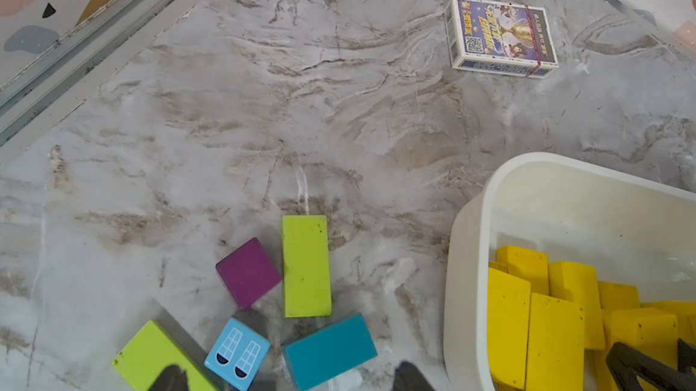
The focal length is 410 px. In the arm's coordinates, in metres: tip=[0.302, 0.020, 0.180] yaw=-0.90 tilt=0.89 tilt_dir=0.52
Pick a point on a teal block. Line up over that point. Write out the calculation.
Teal block: pixel (321, 356)
Spot straight below the gripper: (245, 358)
Offset right in the picture ≈ 0.041 m
Offset up in the picture ≈ 0.000 m
Picture right, in the arm's axes = (cos(yaw), sin(yaw)) = (cos(-0.90), sin(-0.90)) = (0.622, -0.783)
Picture up, in the arm's axes = (-sin(yaw), cos(yaw)) = (0.783, 0.622)
Move = offset right · picture right + offset up · picture up = 0.041 · (0.622, -0.783) + 0.000 · (0.783, 0.622) = (0.026, -0.032) m
Goal = tip + move = (0.302, 0.020) + (0.026, -0.032) = (0.328, -0.012) m
Distance to move = √(0.026² + (-0.032)²) = 0.041 m
Already lined up (within 0.02 m)? 0.041 ≥ 0.02, so no
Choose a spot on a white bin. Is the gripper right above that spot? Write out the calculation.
White bin: pixel (667, 241)
Spot straight below the gripper: (245, 358)
Offset right in the picture ≈ 0.298 m
Offset up in the picture ≈ 0.068 m
Picture right, in the arm's axes = (cos(yaw), sin(yaw)) = (cos(-0.90), sin(-0.90)) = (0.622, -0.783)
Picture up, in the arm's axes = (-sin(yaw), cos(yaw)) = (0.783, 0.622)
Move = offset right · picture right + offset up · picture up = 0.298 · (0.622, -0.783) + 0.068 · (0.783, 0.622) = (0.239, -0.191) m
Goal = tip + move = (0.302, 0.020) + (0.239, -0.191) = (0.541, -0.171) m
Distance to move = √(0.239² + (-0.191)²) = 0.306 m
Lined up (within 0.02 m)? 0.306 ≥ 0.02, so no
